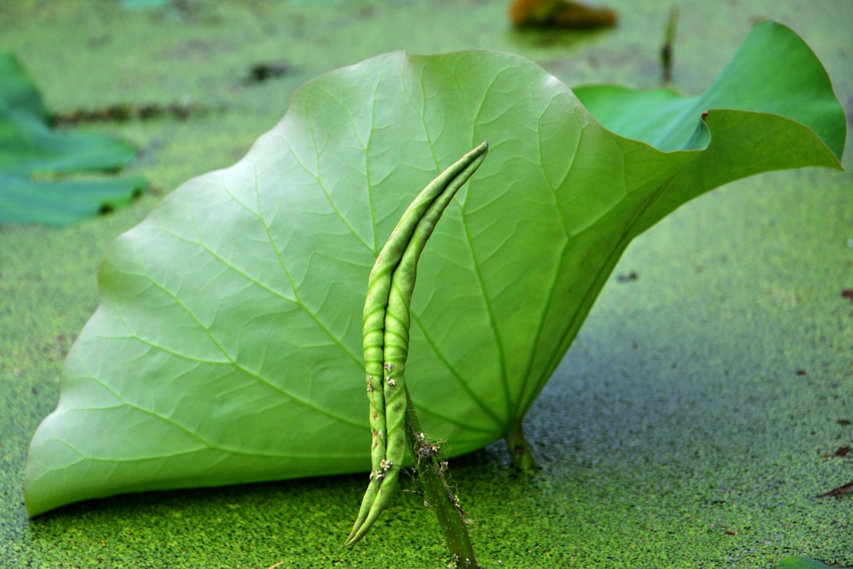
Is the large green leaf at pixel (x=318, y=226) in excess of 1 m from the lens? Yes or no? No.
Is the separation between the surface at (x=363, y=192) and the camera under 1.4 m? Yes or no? Yes.
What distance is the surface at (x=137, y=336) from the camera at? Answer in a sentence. The distance from the camera to the surface at (x=137, y=336) comes out to 0.731 m.
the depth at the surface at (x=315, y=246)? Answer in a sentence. The range from the camera to the surface at (x=315, y=246) is 0.717 m.
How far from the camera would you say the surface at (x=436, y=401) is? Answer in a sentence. The z-distance from the camera to the surface at (x=436, y=401) is 0.736 m.
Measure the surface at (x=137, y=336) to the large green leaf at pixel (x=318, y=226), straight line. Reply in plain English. Straight-line distance, the surface at (x=137, y=336) to the large green leaf at pixel (x=318, y=226): 0.124 m.
